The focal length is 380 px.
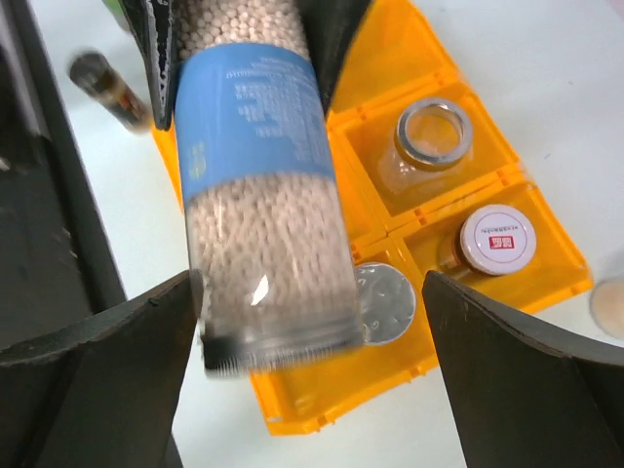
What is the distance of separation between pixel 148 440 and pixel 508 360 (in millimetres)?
95

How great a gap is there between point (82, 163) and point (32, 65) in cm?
18.4

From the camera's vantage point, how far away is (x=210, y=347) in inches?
4.49

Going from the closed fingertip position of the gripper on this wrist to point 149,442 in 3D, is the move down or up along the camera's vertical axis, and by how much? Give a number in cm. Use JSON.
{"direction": "down", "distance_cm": 4.0}

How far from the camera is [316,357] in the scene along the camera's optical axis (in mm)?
114

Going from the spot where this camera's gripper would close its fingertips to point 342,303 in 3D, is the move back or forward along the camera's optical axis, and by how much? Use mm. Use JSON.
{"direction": "back", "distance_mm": 30}

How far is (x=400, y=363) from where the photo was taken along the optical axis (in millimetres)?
337

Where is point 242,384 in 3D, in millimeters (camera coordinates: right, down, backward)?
(-78, 155, -400)

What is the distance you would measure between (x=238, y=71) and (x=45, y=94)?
0.536 m

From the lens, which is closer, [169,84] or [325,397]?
[169,84]

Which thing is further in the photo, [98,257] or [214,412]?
[98,257]

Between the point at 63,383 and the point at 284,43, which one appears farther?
the point at 284,43

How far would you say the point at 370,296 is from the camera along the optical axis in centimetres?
26.5

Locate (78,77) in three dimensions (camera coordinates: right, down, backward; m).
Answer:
(-0.240, -0.161, -0.380)

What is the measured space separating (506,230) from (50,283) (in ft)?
1.598

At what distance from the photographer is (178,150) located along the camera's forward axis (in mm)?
132

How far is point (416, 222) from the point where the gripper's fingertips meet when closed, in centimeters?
22.5

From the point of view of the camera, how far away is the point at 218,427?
0.391 metres

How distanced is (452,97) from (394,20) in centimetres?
12.3

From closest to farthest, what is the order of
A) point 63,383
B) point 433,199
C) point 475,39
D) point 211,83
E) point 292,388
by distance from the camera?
1. point 63,383
2. point 211,83
3. point 433,199
4. point 292,388
5. point 475,39

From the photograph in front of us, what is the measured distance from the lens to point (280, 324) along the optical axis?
0.109m

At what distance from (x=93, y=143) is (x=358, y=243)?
14.53 inches

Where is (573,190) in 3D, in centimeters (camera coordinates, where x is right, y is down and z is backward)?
(29.4, -5.3, -43.1)

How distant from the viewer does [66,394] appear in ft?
0.229

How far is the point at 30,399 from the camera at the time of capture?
0.201ft

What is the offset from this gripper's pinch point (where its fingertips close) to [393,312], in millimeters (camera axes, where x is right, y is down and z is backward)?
(54, 35, -112)

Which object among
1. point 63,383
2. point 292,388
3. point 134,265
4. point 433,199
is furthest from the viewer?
point 134,265
